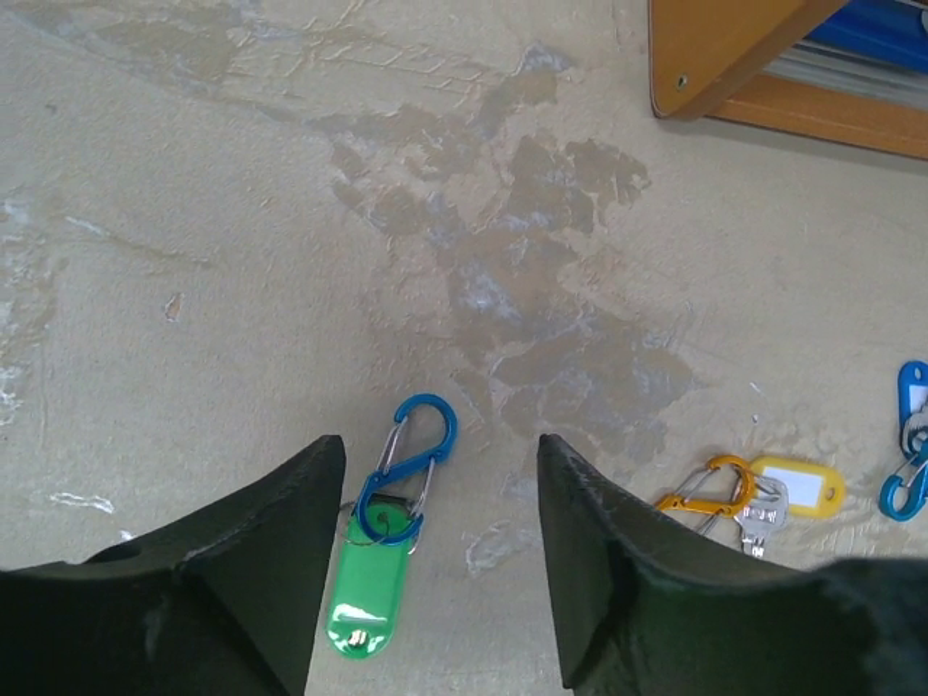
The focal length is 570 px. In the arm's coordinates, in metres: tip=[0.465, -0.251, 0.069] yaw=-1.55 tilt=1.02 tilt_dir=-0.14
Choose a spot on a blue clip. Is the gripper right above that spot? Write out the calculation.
Blue clip: at (411, 453)
Going straight down, the gripper lands at: (410, 448)
Offset right in the picture ≈ 0.000 m
Offset up in the picture ≈ -0.002 m
Picture right, in the arm's axes = (cos(yaw), sin(yaw)) = (cos(-1.55), sin(-1.55)) = (0.021, -1.000)
Picture up, in the arm's axes = (-sin(yaw), cos(yaw)) = (1.000, 0.021)
Move = offset right × picture right + offset up × picture up = 0.000 × (0.021, -1.000) + (-0.002) × (1.000, 0.021) = (-0.002, 0.000) m
New position = tip + move = (0.465, -0.251) + (-0.002, 0.000) = (0.463, -0.251) m
Length of the move = √((-0.002)² + 0.000²) = 0.002 m
Lined up (within 0.02 m)? 0.002 < 0.02, so yes
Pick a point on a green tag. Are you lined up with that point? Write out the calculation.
Green tag: at (363, 609)
Going straight down, the gripper lands at: (410, 448)
Offset right in the picture ≈ -0.015 m
Offset up in the picture ≈ -0.052 m
Picture right, in the arm's axes = (cos(yaw), sin(yaw)) = (cos(-1.55), sin(-1.55)) = (0.021, -1.000)
Picture up, in the arm's axes = (-sin(yaw), cos(yaw)) = (1.000, 0.021)
Move = offset right × picture right + offset up × picture up = -0.015 × (0.021, -1.000) + (-0.052) × (1.000, 0.021) = (-0.052, 0.014) m
New position = tip + move = (0.465, -0.251) + (-0.052, 0.014) = (0.413, -0.237) m
Length of the move = √((-0.052)² + 0.014²) = 0.054 m
Lined up (within 0.02 m)? 0.054 ≥ 0.02, so no
